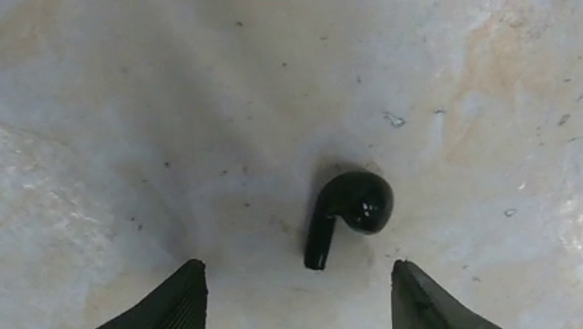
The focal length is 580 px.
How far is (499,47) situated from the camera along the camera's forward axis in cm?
14.2

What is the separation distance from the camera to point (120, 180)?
0.460 feet

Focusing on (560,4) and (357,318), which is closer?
(560,4)

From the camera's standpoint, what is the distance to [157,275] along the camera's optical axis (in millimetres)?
152

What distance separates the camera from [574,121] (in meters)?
0.15

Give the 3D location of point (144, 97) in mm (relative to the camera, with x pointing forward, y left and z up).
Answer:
(134, 33, 15)

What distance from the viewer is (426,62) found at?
0.14 metres

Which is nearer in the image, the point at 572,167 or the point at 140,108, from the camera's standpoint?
the point at 140,108

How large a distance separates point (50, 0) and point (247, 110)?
0.05 meters

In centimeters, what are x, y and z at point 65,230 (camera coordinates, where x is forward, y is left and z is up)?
(14.3, 5.6, -1.6)

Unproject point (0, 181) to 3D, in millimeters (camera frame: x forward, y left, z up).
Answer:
(136, 68, -4)

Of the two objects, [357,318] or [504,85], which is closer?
[504,85]

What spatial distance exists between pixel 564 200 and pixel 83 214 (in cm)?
13.0

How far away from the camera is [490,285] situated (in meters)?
0.17

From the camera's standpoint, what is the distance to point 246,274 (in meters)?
0.16

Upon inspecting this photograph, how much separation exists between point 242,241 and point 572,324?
113 mm

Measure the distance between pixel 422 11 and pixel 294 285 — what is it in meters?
0.08

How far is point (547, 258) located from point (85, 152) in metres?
0.13

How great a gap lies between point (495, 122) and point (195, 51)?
0.255 feet

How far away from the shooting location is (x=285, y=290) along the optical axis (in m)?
0.16

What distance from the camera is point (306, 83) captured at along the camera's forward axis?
138 mm
